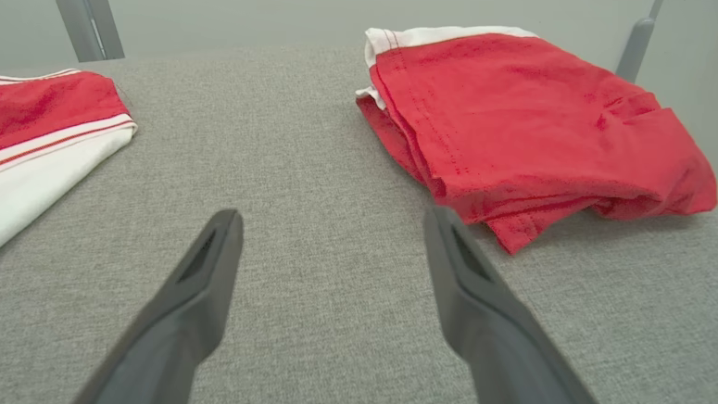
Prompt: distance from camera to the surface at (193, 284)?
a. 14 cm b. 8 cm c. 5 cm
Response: b

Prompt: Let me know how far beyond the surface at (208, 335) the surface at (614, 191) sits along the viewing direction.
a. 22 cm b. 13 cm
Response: b

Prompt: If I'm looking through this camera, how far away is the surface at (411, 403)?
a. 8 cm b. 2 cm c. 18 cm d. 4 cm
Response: c

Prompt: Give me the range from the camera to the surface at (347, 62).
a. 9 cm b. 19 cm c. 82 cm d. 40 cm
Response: d

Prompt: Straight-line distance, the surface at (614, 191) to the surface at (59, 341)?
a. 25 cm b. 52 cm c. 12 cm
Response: a

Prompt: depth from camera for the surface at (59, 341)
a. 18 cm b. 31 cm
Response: a

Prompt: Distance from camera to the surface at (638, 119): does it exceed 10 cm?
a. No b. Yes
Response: b

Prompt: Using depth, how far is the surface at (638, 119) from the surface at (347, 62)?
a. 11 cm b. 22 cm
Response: b

